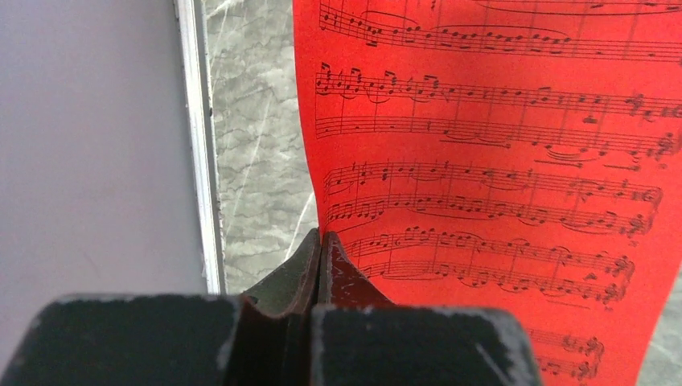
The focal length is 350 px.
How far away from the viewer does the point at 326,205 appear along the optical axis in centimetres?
16.7

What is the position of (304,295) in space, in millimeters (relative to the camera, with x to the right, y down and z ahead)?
(-8, 23, 79)

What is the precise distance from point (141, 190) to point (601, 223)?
0.243 metres

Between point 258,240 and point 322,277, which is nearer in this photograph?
point 322,277

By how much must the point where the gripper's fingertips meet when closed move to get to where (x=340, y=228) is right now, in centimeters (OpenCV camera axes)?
(0.6, 0.0, 2.8)

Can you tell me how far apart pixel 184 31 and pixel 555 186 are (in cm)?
21.0

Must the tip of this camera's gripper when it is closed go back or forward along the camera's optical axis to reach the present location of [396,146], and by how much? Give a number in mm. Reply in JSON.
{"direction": "forward", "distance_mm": 20}

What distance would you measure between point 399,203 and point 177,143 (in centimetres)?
14.3

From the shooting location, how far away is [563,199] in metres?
0.164

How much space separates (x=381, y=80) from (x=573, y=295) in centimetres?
14.6

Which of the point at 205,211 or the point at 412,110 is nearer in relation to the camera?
the point at 412,110

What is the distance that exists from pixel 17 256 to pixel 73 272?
0.088 ft

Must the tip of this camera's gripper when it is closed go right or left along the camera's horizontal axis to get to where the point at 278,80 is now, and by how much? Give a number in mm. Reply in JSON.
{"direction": "left", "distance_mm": 26}

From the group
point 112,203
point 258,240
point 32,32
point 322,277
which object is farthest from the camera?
point 258,240

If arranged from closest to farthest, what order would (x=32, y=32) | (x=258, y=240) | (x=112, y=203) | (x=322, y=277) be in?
(x=322, y=277), (x=32, y=32), (x=112, y=203), (x=258, y=240)

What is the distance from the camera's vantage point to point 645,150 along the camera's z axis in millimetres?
150

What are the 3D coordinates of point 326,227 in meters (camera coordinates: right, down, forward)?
(-0.007, 0.015, 0.167)

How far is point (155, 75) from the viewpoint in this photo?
0.666 feet

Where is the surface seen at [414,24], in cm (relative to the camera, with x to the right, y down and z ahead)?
(3.3, -7.5, 15.2)

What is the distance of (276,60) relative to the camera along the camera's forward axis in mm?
178

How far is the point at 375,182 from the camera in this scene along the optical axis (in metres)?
0.174

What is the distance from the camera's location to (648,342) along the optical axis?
0.175 meters

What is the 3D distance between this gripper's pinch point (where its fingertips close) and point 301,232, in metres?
0.057

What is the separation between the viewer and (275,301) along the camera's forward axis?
0.073 metres

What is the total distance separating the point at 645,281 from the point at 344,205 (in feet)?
0.494

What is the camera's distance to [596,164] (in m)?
0.156
